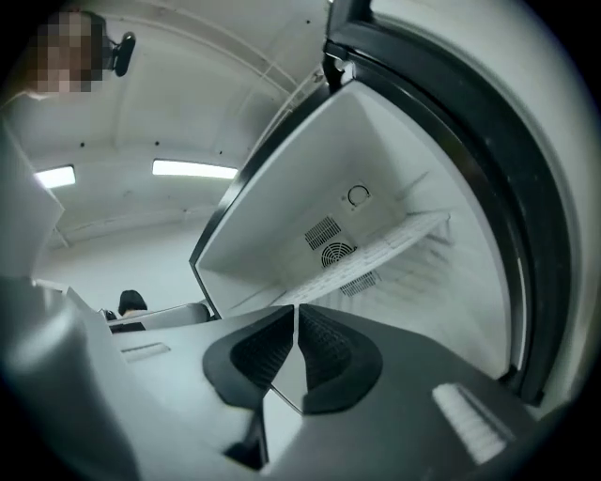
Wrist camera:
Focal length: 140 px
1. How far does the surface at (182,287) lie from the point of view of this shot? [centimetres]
192.9 cm
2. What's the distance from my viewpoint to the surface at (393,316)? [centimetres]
28.5 cm
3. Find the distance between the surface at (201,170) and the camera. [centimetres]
161.9 cm
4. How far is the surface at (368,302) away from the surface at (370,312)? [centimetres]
2.8 cm
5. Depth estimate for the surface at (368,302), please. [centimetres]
31.4 cm
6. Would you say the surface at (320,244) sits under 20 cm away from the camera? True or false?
False
